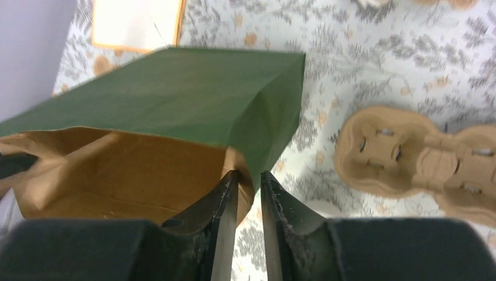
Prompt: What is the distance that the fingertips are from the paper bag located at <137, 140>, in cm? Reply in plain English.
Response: Straight-line range from the fingertips to the paper bag located at <137, 140>: 18.9 centimetres.

